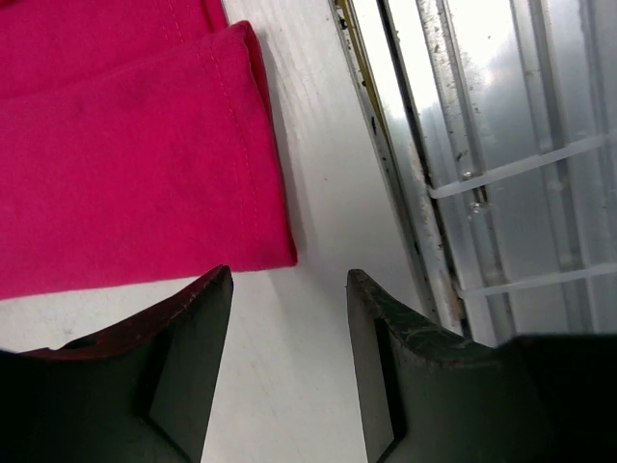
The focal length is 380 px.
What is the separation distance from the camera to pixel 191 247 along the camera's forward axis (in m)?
0.184

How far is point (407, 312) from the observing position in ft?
0.326

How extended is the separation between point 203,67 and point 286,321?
0.121 m

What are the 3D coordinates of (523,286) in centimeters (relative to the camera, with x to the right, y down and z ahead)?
(9.5, 2.2, 16.1)

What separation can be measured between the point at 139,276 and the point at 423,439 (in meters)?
0.171

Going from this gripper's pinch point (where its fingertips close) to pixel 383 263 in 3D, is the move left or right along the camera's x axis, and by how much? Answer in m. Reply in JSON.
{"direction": "right", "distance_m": 0.042}

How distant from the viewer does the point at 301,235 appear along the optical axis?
0.567ft

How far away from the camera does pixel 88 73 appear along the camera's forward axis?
16.6 cm

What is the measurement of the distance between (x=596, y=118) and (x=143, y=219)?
19.3 cm

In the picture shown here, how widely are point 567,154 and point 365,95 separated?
7.9 centimetres

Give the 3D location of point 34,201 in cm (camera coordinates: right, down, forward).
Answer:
(-13.8, -1.8, 19.4)

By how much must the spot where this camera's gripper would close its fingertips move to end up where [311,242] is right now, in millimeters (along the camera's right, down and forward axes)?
(10, -13, 23)

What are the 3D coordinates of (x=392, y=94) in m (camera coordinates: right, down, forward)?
(0.036, -0.056, 0.149)

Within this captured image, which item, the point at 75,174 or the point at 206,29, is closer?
the point at 206,29

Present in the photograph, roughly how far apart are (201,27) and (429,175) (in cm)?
11.0

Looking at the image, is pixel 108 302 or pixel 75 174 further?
pixel 108 302

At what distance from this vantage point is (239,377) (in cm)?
20.8

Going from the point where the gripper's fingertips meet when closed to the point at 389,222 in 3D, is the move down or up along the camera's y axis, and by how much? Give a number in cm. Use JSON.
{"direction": "up", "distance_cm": 2.2}

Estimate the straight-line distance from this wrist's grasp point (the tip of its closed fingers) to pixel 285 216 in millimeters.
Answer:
32

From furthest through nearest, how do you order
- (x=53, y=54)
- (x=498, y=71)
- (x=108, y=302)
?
(x=108, y=302), (x=53, y=54), (x=498, y=71)

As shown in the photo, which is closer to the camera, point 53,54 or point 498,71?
point 498,71

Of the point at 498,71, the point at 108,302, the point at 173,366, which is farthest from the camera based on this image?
the point at 108,302

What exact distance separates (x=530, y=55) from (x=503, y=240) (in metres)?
0.070

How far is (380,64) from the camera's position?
0.146m

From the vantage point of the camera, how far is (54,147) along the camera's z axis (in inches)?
7.10

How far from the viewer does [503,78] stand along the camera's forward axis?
13.8 cm

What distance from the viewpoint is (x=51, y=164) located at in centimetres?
18.4
